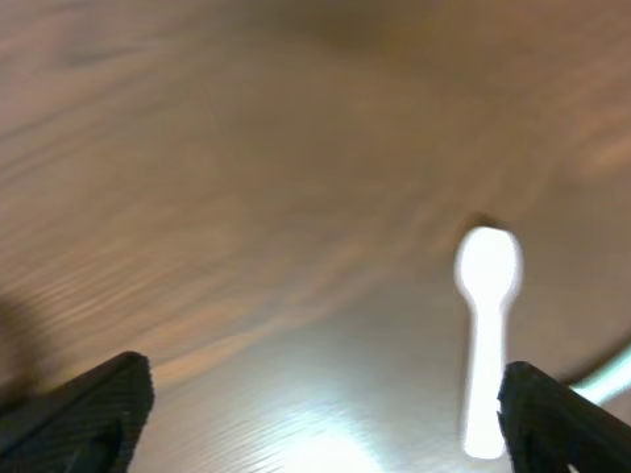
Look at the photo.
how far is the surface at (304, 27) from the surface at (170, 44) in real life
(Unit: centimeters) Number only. 9.8
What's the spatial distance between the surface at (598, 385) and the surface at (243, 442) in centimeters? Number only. 25.3
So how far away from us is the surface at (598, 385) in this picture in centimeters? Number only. 28.8
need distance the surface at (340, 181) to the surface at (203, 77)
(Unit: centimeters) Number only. 12.4
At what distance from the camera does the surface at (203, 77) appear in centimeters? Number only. 30.8
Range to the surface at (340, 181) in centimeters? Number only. 30.1
